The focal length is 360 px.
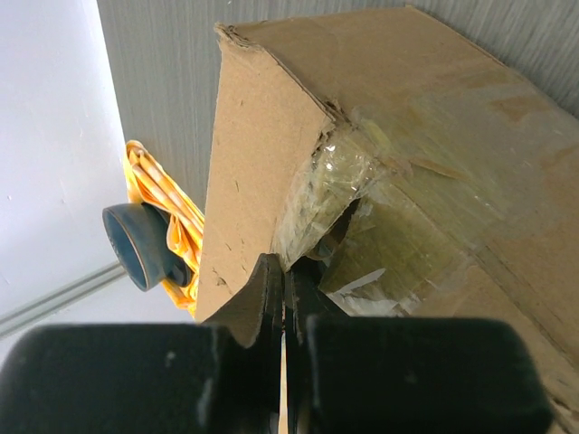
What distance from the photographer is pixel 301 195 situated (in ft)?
0.382

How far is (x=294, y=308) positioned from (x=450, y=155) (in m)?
0.066

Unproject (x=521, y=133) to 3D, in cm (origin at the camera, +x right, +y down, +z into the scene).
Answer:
(8.4, -3.1, 12.8)

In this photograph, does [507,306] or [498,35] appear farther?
[498,35]

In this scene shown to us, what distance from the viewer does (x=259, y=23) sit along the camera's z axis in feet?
0.419

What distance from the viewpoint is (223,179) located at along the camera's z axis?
0.160 m

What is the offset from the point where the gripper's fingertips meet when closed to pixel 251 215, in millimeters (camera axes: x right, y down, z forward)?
(-14, -20, 6)

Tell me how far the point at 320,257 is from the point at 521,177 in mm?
70

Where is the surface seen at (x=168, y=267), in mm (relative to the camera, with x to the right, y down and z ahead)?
(-183, 72, 535)

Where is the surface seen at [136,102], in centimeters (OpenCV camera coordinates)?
(-20.6, -15.6, 47.2)

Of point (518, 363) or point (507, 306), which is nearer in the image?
point (518, 363)

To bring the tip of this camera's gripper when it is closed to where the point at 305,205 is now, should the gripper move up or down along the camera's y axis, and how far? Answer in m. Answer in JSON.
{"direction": "up", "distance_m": 0.023}

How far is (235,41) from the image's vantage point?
0.387 feet

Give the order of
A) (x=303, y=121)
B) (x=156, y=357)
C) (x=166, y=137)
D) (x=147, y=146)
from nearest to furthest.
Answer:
1. (x=156, y=357)
2. (x=303, y=121)
3. (x=166, y=137)
4. (x=147, y=146)

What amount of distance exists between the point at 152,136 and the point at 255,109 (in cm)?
40.2

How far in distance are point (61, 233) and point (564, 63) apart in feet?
2.342

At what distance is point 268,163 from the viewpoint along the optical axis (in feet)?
0.432

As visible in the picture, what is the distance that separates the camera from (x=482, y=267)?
0.090m

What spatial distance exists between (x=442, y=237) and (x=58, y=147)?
601 millimetres

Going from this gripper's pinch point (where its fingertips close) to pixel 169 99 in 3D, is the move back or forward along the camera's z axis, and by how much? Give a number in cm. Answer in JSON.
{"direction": "forward", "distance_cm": 25.1}

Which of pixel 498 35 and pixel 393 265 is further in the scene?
pixel 498 35

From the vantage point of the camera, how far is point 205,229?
0.641 ft

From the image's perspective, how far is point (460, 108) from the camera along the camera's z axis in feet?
0.410

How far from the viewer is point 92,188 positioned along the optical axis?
0.614 metres

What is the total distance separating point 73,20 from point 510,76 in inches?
20.37

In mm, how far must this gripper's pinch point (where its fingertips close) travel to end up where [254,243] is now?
20

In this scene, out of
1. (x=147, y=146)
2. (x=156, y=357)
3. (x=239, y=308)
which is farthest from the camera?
(x=147, y=146)
